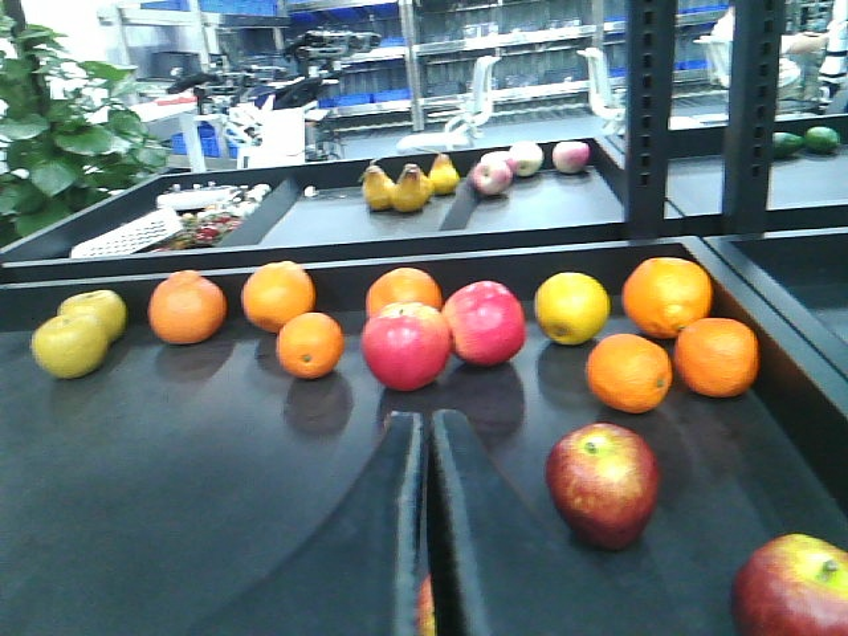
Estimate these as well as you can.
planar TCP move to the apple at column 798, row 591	right by 7.5 inches, down by 7.4 inches
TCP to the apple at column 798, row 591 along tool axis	6.3 inches
